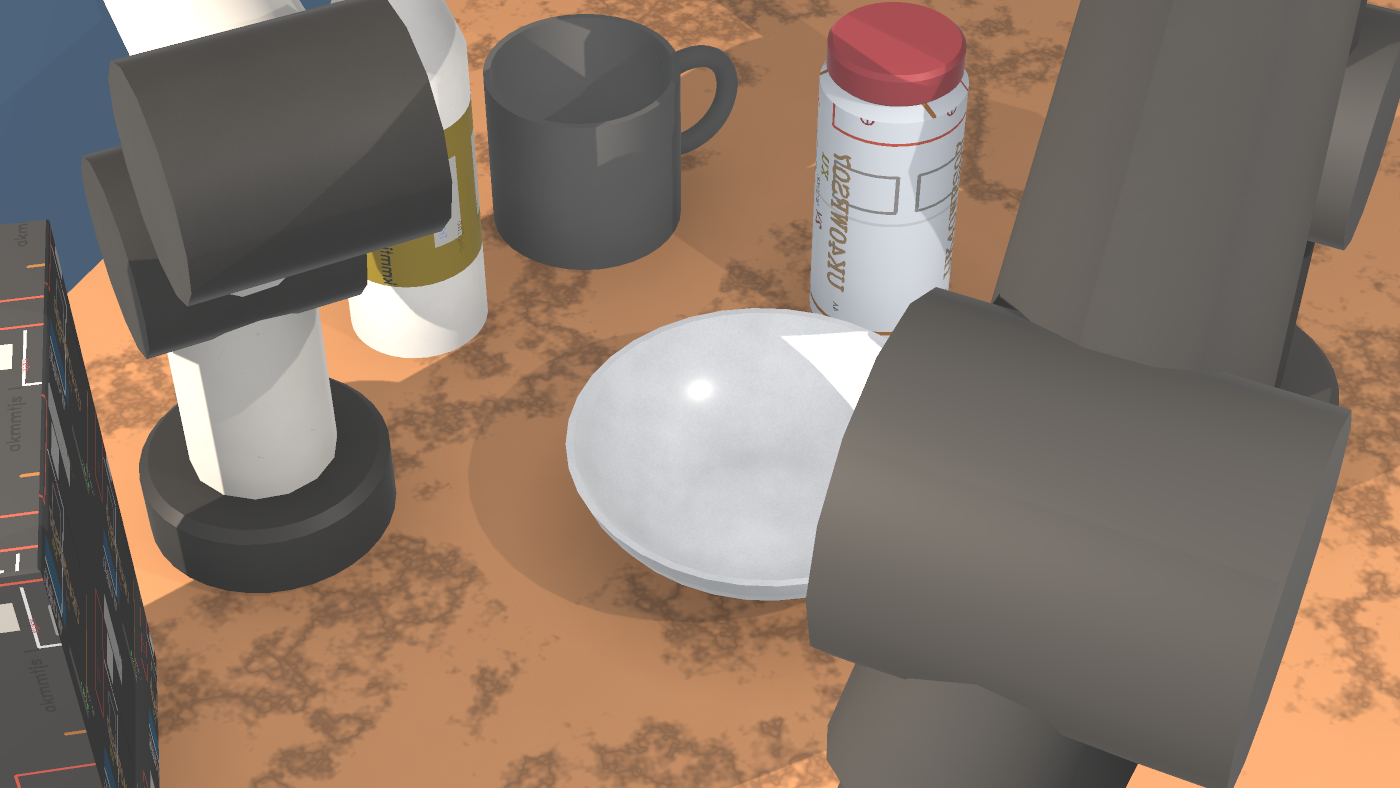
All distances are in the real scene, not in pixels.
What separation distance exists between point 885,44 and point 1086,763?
18.50 inches

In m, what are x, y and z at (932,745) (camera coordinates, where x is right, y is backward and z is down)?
(0.050, -0.496, 0.076)

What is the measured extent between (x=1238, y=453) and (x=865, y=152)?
46.8 cm

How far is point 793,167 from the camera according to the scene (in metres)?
1.087

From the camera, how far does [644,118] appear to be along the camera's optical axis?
0.987 m

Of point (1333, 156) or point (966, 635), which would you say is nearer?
point (966, 635)

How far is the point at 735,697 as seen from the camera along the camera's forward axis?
85.1cm

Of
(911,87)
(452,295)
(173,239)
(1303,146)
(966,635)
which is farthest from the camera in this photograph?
(452,295)

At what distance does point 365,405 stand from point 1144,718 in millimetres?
504

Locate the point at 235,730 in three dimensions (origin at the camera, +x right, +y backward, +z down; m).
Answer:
(-0.170, -0.839, 0.123)

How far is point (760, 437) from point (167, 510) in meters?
0.240

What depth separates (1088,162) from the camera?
1.710 feet

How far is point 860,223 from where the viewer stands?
3.089ft

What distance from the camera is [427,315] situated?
0.972 meters

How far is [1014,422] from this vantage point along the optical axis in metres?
0.473

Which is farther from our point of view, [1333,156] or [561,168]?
[561,168]

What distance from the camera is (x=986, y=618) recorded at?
473 mm

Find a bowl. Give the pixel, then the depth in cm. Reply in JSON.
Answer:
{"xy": [721, 444], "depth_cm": 94.3}
